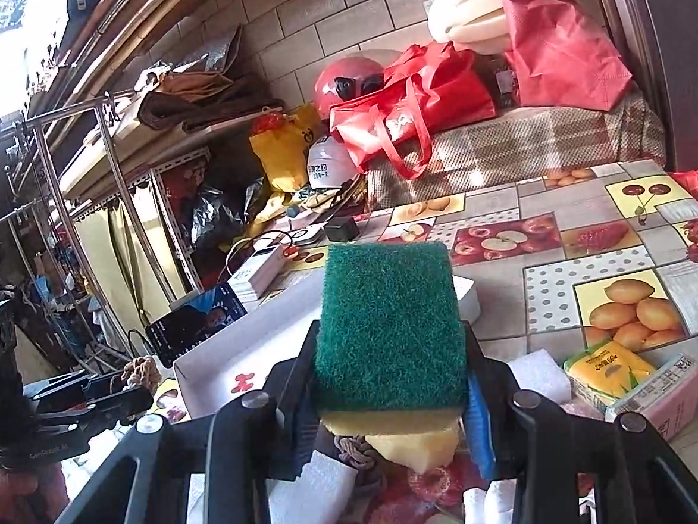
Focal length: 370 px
<question>Range to the green-topped yellow scouring sponge? No need to be exact. Tell me briefly.</question>
<answer>4 inches, roughly.</answer>
<question>Check whether the green-topped yellow scouring sponge measures more than 0.65 inches from side to side. Answer yes or no.</question>
<answer>yes</answer>
